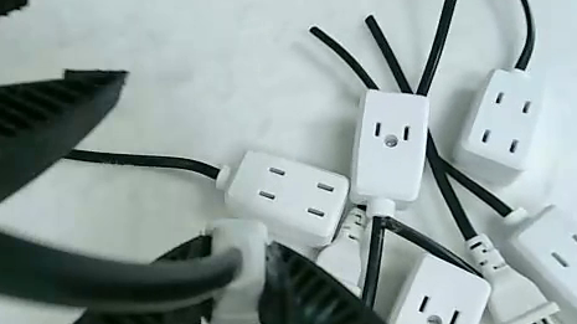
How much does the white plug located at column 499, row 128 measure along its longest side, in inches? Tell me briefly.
My estimate is 2.1in.

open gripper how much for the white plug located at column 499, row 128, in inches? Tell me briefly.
Close to 1.1in.

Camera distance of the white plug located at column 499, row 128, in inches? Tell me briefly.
Close to 9.6in.

